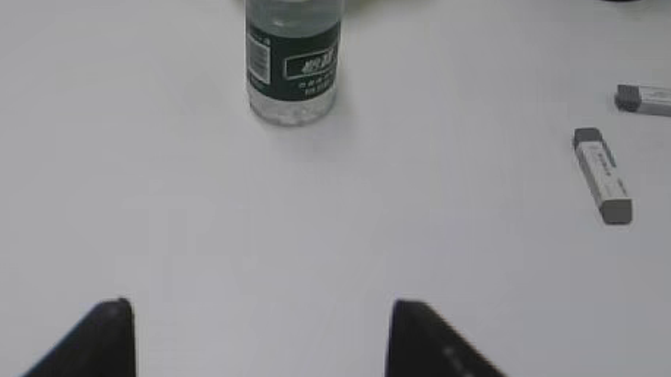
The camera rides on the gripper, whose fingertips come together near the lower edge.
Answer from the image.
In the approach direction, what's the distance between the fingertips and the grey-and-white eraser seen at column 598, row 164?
Something like 30.4 centimeters.
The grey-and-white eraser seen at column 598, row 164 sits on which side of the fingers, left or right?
The grey-and-white eraser seen at column 598, row 164? right.
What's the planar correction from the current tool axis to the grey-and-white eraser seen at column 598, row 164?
It's 20.7 centimeters right and 8.2 centimeters down in the gripper's frame.
